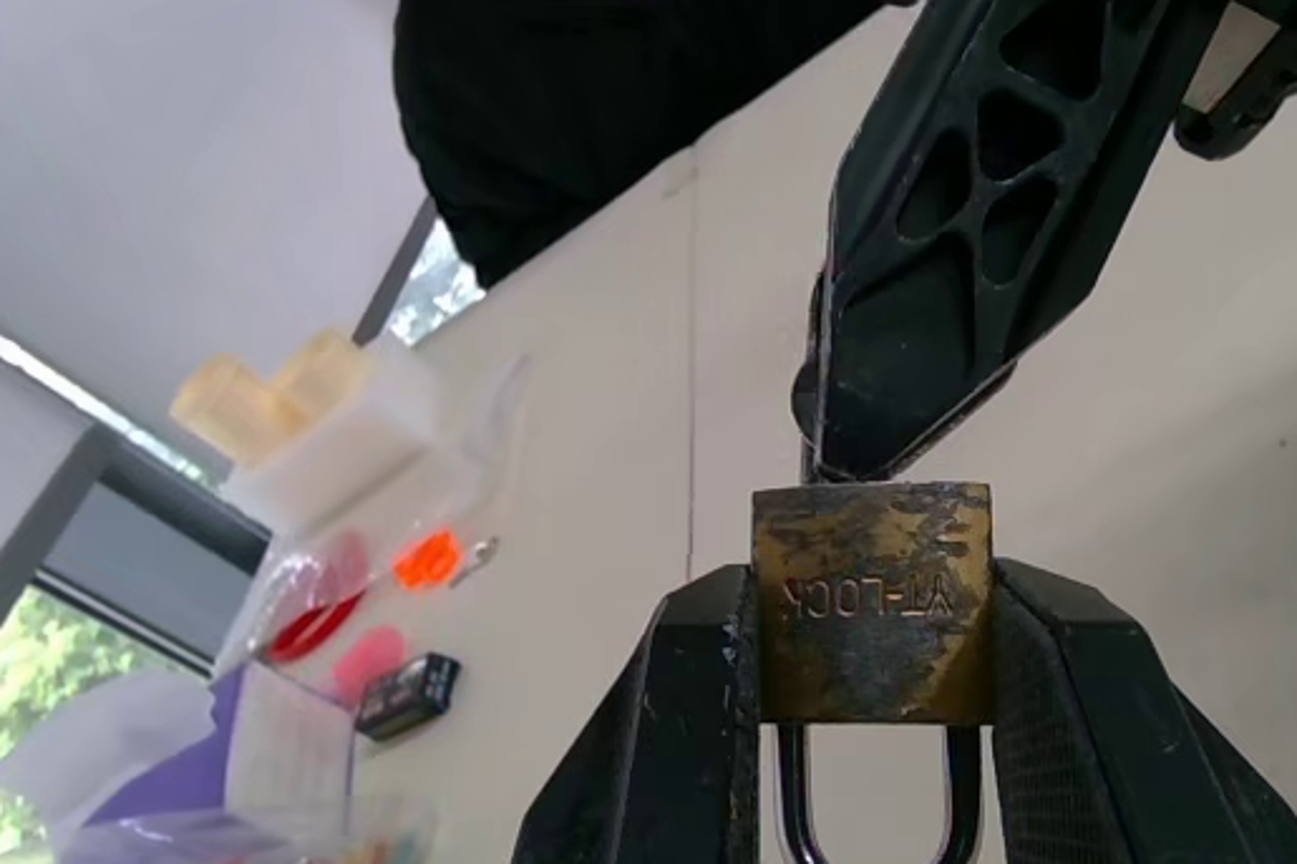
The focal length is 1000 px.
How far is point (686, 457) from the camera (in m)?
0.424
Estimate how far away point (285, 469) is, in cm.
60.2
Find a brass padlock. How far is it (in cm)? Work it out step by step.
Position in the image: (875, 603)
Opposite edges: (871, 484), (871, 721)
Apparent span = 721 - 484 = 237 px
Physical span ~ 2.3 cm
Depth = focal length * physical span / apparent span = 1000 * 2.3 / 237 = 9.7 cm
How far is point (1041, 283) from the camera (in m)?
0.106
